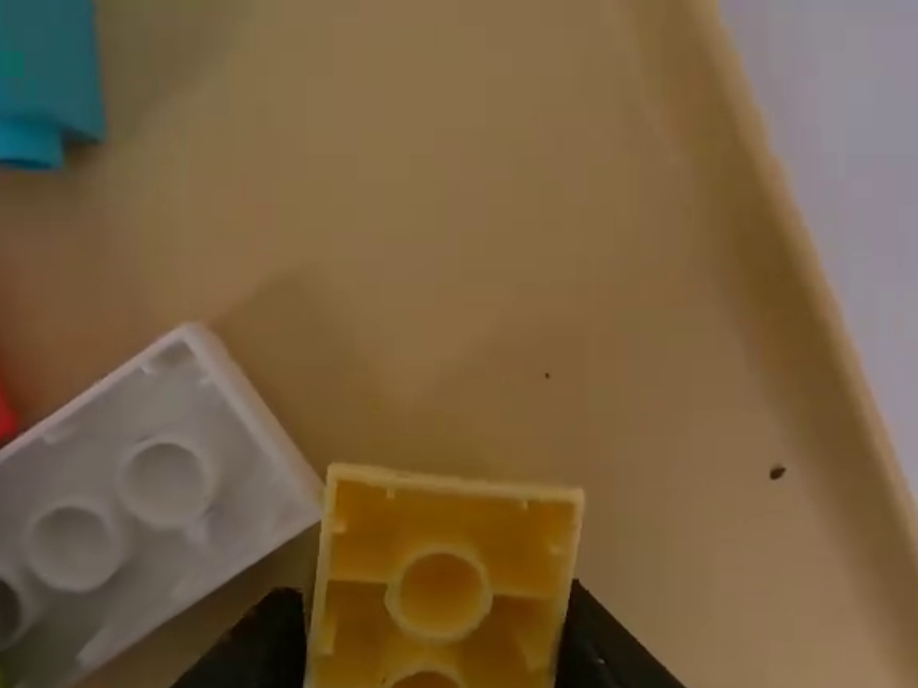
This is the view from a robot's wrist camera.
fingertip line-up move for the tan tray at (538, 241):
Right: 0.7 inches; up: 2.0 inches
the tan tray at (538, 241) along-axis offset from the fingertips:
1.0 inches
fingertip-to-small yellow block at (445, 520) lateral offset:
Right: 0.1 inches
the small yellow block at (445, 520) depth:
3.2 inches
